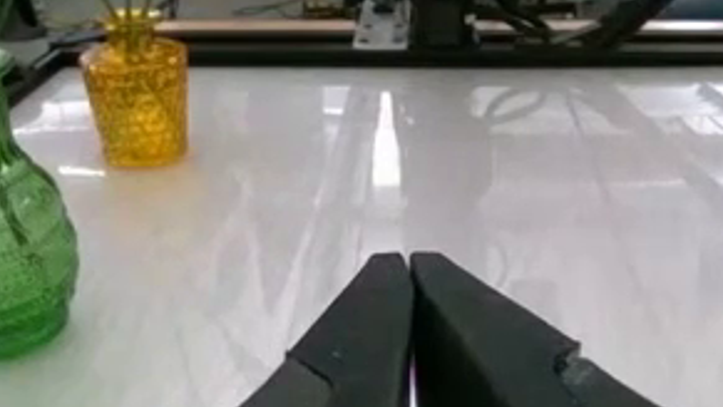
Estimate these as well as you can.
What's the range from the camera to the point at (185, 318)? Tell me briefly.
Answer: It's roughly 39.8 cm from the lens.
Distance from camera: which is greater, the point at (694, 289) or the point at (428, 23)? Tell me briefly.
Answer: The point at (428, 23), by depth.
Which is at less depth: the point at (70, 73) or the point at (200, 246)? Tell me briefly.
Answer: The point at (200, 246) is nearer the lens.
Depth reading at the point at (639, 351)? Tell me briefly.
Answer: It's roughly 37.1 cm from the lens.
is the point at (714, 40) closer than 40 cm to the camera
(yes/no)
Answer: no
